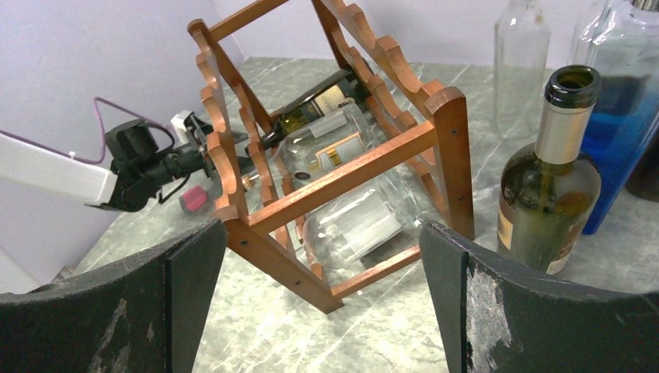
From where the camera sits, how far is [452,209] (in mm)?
381

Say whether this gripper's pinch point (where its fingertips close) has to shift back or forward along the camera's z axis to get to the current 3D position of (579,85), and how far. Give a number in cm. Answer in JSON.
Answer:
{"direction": "forward", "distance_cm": 6.4}

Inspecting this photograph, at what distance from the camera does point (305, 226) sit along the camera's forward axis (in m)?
0.50

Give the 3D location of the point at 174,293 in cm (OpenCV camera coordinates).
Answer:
(-4.9, 3.3, 10.3)

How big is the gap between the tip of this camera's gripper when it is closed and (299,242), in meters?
0.42

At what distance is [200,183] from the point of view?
738 millimetres

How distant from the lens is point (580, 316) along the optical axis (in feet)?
0.17

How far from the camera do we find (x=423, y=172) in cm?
50.9

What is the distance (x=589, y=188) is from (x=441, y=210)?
231 millimetres

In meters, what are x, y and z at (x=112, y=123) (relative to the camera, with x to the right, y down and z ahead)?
(-0.502, -0.137, 0.751)

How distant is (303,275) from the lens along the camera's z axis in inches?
14.82

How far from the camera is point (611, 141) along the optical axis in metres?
0.28

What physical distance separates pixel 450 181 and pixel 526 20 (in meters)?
0.21

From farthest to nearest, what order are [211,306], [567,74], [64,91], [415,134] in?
1. [64,91]
2. [211,306]
3. [415,134]
4. [567,74]

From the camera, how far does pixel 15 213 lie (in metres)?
0.65

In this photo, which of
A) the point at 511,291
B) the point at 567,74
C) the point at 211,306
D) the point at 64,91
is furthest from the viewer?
the point at 64,91

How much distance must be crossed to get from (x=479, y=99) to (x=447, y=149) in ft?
1.17

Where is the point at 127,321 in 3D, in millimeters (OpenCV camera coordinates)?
(-50, 33, 80)

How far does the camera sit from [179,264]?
0.11 m

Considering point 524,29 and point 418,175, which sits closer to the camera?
point 524,29

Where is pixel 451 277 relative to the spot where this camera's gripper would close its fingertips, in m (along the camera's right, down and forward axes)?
(0.043, 0.011, -0.040)

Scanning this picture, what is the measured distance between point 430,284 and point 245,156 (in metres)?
0.61

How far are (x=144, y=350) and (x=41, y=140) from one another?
2.582 feet

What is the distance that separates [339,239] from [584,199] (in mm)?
308

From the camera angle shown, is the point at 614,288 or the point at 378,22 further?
the point at 378,22

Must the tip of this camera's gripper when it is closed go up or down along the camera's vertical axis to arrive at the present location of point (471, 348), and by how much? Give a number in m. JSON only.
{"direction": "down", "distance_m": 0.027}
